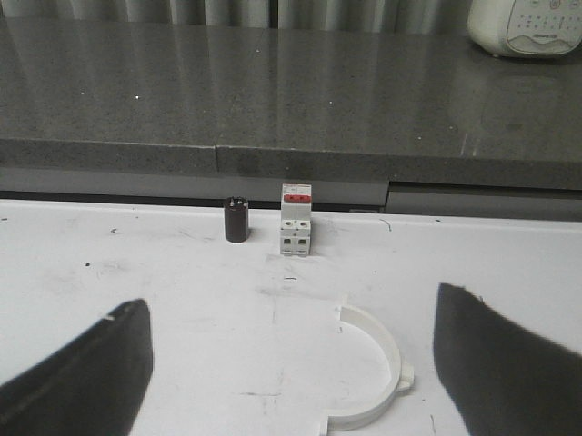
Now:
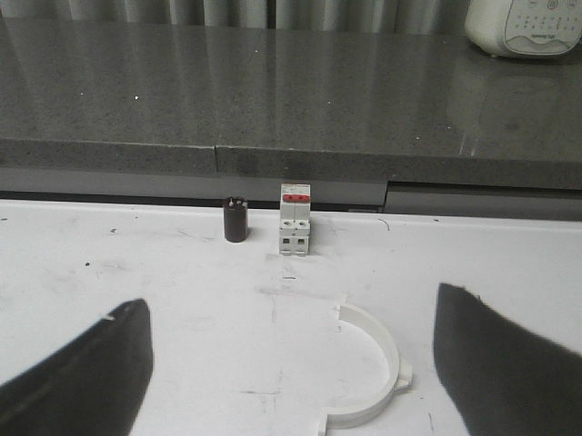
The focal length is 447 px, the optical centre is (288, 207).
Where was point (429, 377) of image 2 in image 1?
[430, 378]
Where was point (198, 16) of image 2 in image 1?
[200, 16]
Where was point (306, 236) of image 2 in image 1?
[307, 237]
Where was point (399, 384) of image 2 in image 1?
[401, 386]
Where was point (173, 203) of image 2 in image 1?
[173, 203]
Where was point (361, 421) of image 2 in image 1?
[362, 423]
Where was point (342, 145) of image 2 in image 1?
[343, 145]
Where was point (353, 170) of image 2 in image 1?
[354, 170]
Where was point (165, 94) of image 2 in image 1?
[165, 93]
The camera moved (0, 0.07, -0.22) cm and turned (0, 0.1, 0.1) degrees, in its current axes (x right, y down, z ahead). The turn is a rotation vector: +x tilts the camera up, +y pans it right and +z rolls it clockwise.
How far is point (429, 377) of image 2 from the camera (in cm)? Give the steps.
Same point in image 1: (430, 378)
Lens distortion: small
With the camera's turn undone = (430, 378) rotated by (0, -0.1, -0.1) degrees = (429, 378)
Shift in y = 378 − 377 = 1 px, too small to triangulate
Depth ≈ 40.7 cm
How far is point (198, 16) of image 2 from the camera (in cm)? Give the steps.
Same point in image 1: (200, 16)
Lens distortion: small
With the camera's turn undone = (200, 16) rotated by (0, -0.1, -0.1) degrees = (199, 16)
Shift in x = 199 − 198 = 1 px, too small to triangulate
Depth ≈ 113.7 cm
